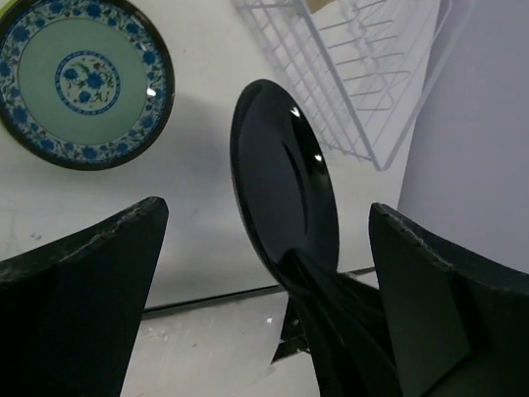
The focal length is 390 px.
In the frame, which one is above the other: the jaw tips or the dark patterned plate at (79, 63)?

In the frame, the dark patterned plate at (79, 63) is above the jaw tips.

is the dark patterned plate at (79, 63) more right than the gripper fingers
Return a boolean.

False

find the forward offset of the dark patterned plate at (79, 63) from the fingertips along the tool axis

18.4 cm more.

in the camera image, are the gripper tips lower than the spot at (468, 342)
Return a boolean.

False.

